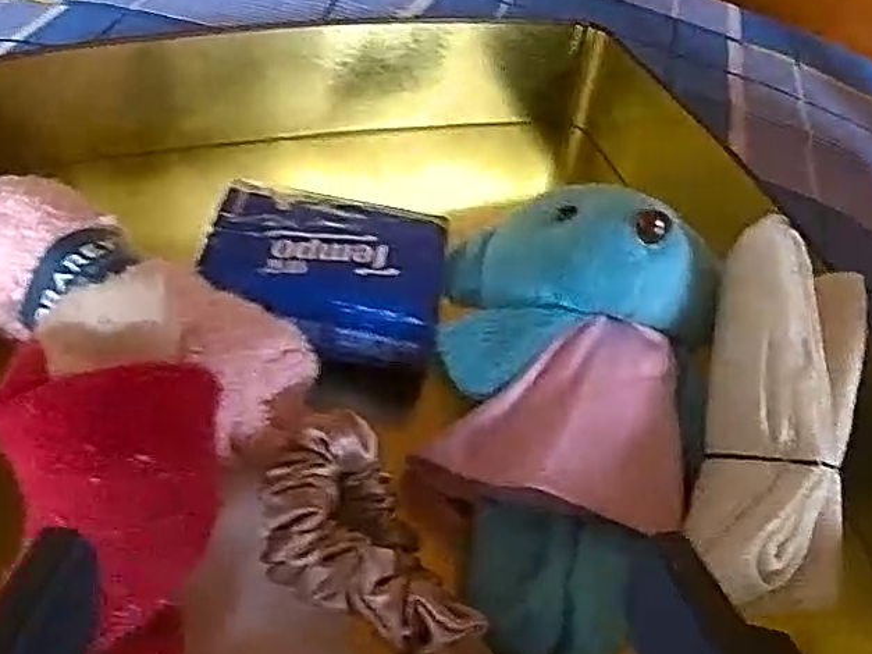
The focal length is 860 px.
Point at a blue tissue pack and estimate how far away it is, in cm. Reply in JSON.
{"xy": [320, 284], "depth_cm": 24.2}
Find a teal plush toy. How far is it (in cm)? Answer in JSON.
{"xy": [563, 312], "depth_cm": 22.6}
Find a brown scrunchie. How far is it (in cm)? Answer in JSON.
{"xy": [383, 576], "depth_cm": 16.9}
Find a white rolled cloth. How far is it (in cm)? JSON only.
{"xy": [779, 409], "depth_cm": 19.7}
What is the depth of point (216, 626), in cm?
17.0
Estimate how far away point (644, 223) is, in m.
0.21
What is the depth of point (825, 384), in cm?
19.3
